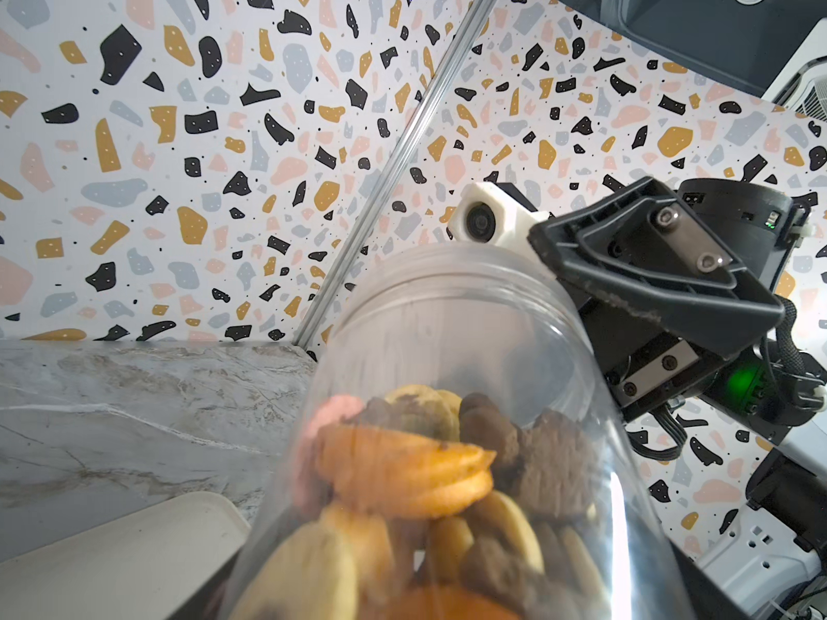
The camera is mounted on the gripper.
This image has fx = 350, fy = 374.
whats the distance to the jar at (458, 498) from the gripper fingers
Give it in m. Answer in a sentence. From the fingertips, the distance to the jar at (458, 498) comes to 0.047 metres.
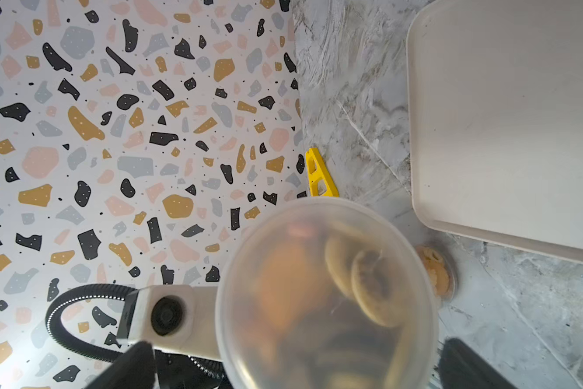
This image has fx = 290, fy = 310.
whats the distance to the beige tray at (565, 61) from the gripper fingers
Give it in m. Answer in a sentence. From the fingertips, the distance to the beige tray at (565, 61) comes to 0.332 metres.
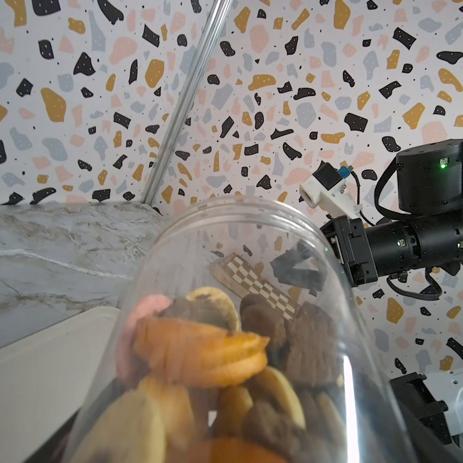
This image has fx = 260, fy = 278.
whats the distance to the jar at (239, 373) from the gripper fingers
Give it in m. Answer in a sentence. From the fingertips, the distance to the jar at (239, 373) comes to 0.047 metres.
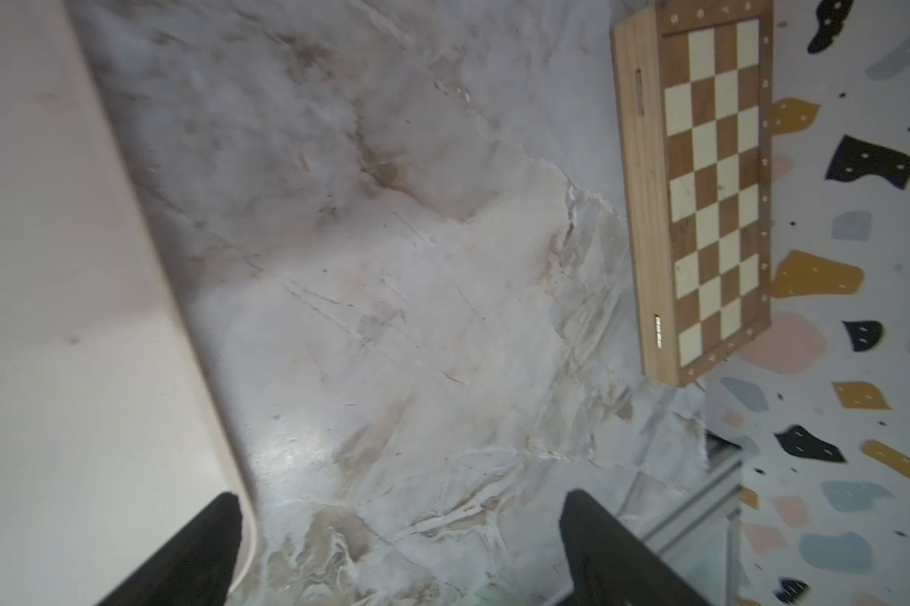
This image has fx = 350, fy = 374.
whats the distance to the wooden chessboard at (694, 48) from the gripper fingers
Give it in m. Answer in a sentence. From the fingertips, the distance to the wooden chessboard at (694, 48) comes to 0.292 metres.
